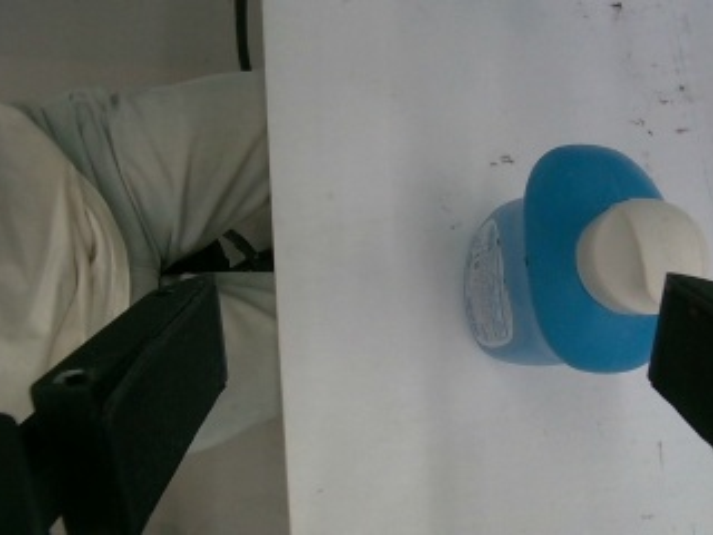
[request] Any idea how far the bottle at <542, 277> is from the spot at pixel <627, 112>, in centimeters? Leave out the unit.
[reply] 24.0
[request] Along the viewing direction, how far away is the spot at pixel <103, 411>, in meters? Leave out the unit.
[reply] 0.063
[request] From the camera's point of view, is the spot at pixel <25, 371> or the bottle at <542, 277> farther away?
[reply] spot at pixel <25, 371>
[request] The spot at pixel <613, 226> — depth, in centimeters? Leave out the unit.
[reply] 13.0
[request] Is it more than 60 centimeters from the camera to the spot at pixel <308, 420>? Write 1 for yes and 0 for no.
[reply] 0
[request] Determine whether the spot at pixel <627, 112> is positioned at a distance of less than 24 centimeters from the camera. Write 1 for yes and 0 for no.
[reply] 0
